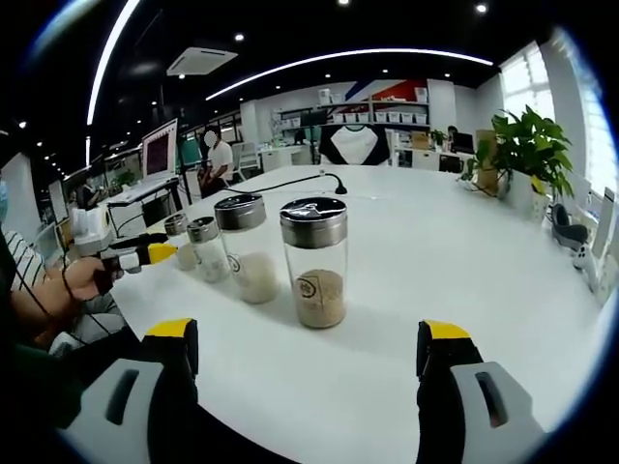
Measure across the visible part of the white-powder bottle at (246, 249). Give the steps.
True size ≈ 4.6 cm
Opposite edges: (226, 254), (268, 245)
Apparent size = √((268 - 226)² + (254 - 245)²) = 43 px
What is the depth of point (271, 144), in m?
4.059
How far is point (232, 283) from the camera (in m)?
0.269
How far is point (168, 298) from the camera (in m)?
0.238
